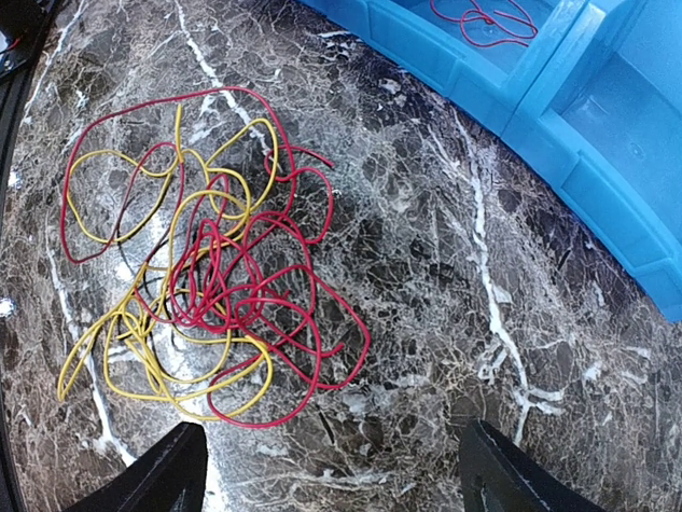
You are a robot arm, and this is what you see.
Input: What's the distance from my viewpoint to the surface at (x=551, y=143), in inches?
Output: 6.4 inches
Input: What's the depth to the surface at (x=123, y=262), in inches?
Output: 7.9 inches
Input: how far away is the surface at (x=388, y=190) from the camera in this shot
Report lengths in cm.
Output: 20.9 centimeters
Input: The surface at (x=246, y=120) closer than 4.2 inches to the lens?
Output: no
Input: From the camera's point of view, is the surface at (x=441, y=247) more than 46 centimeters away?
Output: no
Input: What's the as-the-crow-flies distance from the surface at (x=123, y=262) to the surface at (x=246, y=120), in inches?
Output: 4.8 inches
